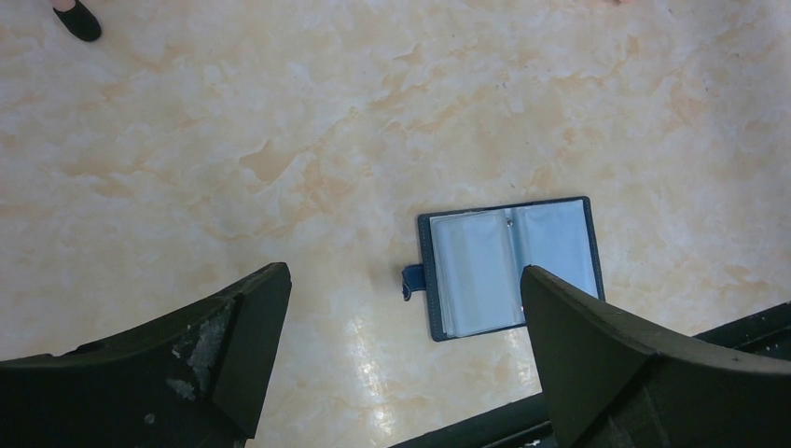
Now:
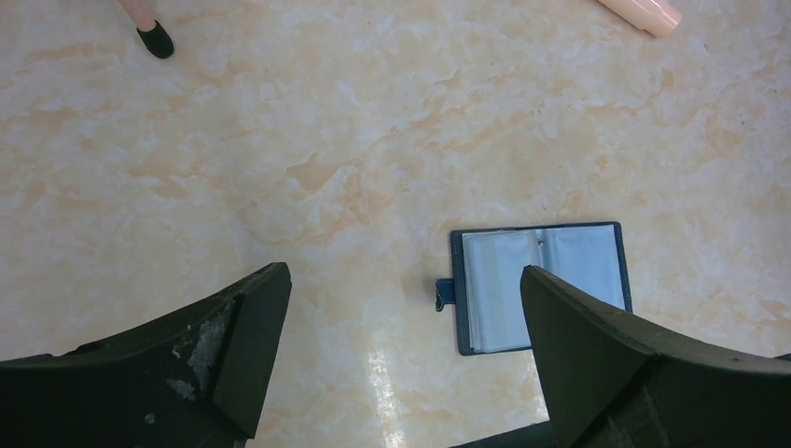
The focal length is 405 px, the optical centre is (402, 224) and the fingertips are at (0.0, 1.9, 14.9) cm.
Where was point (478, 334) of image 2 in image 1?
[451, 319]
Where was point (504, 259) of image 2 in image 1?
[473, 241]
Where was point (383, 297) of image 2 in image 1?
[351, 287]
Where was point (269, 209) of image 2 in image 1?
[223, 203]
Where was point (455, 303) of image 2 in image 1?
[426, 289]
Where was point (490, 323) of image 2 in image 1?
[462, 307]
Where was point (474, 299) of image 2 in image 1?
[445, 284]
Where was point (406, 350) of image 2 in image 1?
[377, 340]
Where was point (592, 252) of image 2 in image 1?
[562, 229]
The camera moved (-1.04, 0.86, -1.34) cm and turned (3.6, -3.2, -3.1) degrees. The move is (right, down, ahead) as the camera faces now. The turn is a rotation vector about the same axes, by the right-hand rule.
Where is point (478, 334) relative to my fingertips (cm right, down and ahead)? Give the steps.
In image 1: (451, 319)
Lens distortion: small
Without the rotation = (451, 319) rotated by (-3.6, 3.2, 3.1) degrees = (469, 350)
Parallax in y = 350 − 334 = 16 px
Pixels from centre = 350 − 224 = 126 px
Depth = (focal length × move down − pixels from centre × move ahead) / parallax = (405 × 0.86 − 126 × (-1.34)) / 16 = (348.3 − (-168.84)) / 16 = 517.14 / 16 = 32.3 cm
Right of the camera ≈ 6.2 cm
Down from the camera ≈ 8.9 cm
Offset = (right, down, depth) − fingertips = (6.2, 8.9, 32.3) − (0.0, 1.9, 14.9) = (6.2, 7.0, 17.4) cm
If I closed now, would that point be between the fingertips? no
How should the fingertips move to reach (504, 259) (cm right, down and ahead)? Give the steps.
In image 1: (473, 241)
Lens distortion: small
Without the rotation = (473, 241) rotated by (-3.6, 3.2, 3.1) degrees = (495, 271)
Parallax in y = 271 − 259 = 12 px
Pixels from centre = 271 − 224 = 47 px
Depth = (focal length × move down − pixels from centre × move ahead) / parallax = (405 × 0.86 − 47 × (-1.34)) / 12 = (348.3 − (-62.98)) / 12 = 411.28 / 12 = 34.3 cm
Right of the camera = (x − centre x) × depth / focal length = (504 − 402) × 34.3 / 405 = 8.6 cm
Down from the camera = (y − centre y) × depth / focal length = (259 − 224) × 34.3 / 405 = 3.0 cm
Offset = (right, down, depth) − fingertips = (8.6, 3.0, 34.3) − (0.0, 1.9, 14.9) = (8.6, 1.1, 19.4) cm
If I closed now, would that point be between the fingertips? no
